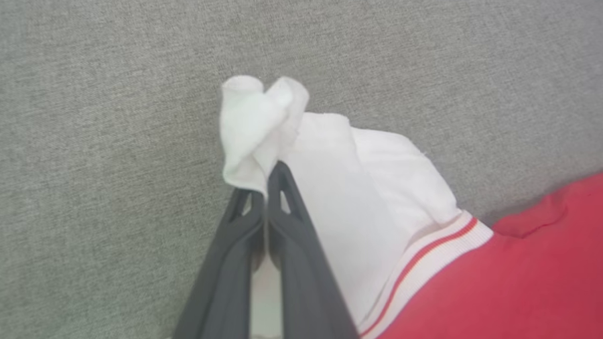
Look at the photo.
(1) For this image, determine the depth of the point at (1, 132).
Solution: It's roughly 14.2 cm from the lens.
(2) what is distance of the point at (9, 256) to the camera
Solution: That's 13.4 cm.
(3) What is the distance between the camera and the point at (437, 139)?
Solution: I'd estimate 18.8 cm.
